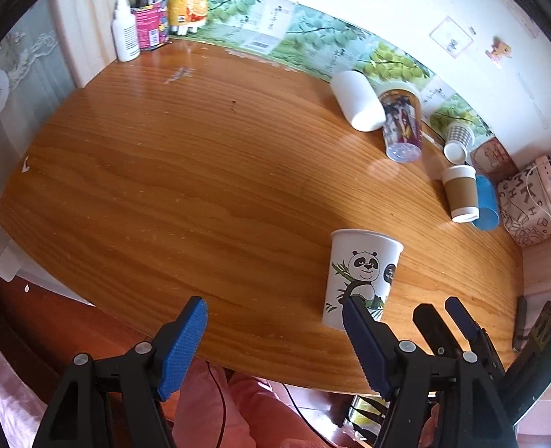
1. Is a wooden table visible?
yes
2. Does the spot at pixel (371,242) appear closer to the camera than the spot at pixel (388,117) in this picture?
yes
